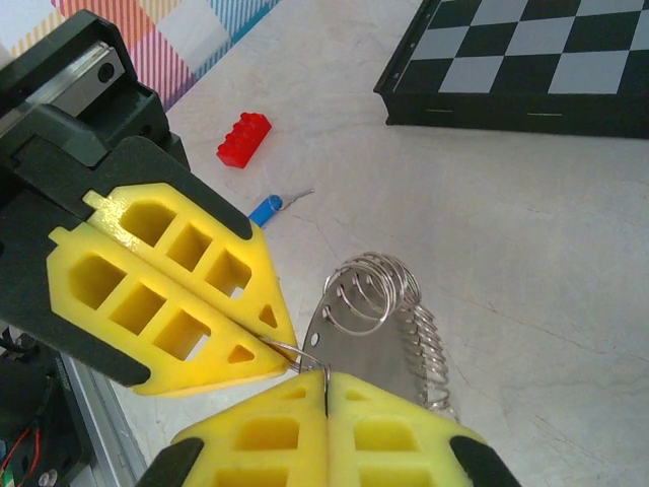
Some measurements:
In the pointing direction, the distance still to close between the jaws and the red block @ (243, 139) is 37.7 centimetres.
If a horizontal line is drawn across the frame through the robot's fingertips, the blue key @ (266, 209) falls above it.
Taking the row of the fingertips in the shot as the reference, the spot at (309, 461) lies below it.
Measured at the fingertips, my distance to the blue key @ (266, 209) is 30.3 centimetres.
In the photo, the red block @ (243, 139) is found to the left of the gripper.
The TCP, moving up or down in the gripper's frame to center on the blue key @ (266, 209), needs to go 6.6 centimetres down.
